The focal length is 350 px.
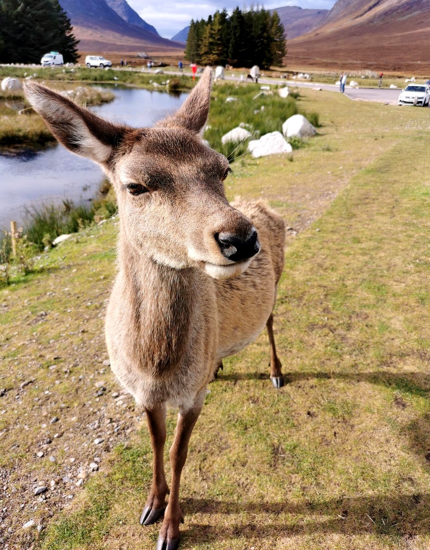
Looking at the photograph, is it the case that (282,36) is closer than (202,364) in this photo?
No

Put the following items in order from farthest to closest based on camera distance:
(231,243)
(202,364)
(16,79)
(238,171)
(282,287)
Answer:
(16,79)
(238,171)
(282,287)
(202,364)
(231,243)

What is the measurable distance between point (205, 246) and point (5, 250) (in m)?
8.99

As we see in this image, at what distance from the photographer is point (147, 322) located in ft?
8.73

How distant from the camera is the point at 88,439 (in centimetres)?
400

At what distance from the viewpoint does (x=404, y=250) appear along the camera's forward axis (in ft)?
24.0

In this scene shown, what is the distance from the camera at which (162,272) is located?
8.34ft

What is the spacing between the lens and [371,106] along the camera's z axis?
25250mm

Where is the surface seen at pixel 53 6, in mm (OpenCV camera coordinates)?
(-27686, -45917, 60438)

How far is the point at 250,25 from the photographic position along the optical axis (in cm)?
6512

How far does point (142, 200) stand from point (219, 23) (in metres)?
78.4

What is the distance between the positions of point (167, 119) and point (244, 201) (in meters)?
2.04

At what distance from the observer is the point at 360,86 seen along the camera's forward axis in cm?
4325

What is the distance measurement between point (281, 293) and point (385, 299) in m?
1.74

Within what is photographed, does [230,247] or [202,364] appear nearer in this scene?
[230,247]

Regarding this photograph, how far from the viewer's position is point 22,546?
3068 mm

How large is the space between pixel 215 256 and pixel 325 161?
13.0 meters

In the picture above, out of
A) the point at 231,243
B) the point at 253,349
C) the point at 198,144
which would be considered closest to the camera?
the point at 231,243

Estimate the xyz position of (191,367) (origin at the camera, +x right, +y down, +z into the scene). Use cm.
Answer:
(-19, 74, 284)

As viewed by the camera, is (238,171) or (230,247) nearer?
(230,247)

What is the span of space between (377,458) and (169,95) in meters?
39.7

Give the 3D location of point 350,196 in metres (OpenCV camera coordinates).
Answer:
(3.91, -2.26, 10.16)

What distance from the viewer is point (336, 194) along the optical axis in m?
10.4
